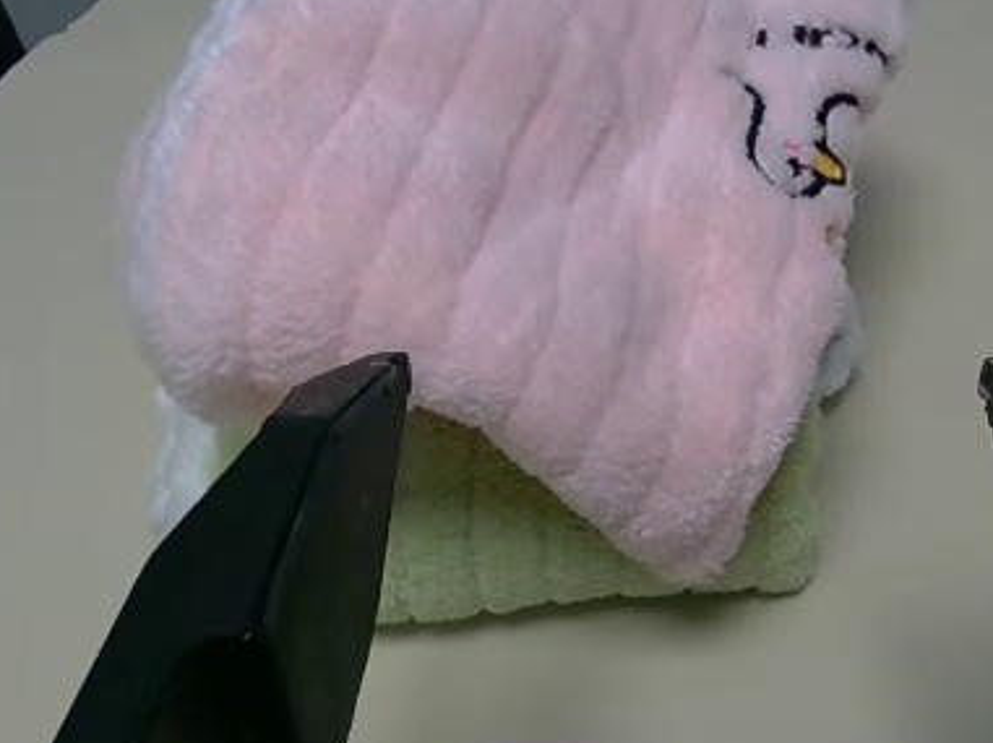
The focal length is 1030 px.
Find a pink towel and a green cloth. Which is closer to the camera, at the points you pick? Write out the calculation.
Pink towel: at (504, 136), depth ≈ 16.0 cm
Green cloth: at (480, 543), depth ≈ 18.1 cm
Comparison: 16.0 < 18.1
Closer: pink towel
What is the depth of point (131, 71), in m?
0.460
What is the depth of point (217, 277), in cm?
14.3
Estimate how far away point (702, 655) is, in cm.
17.9
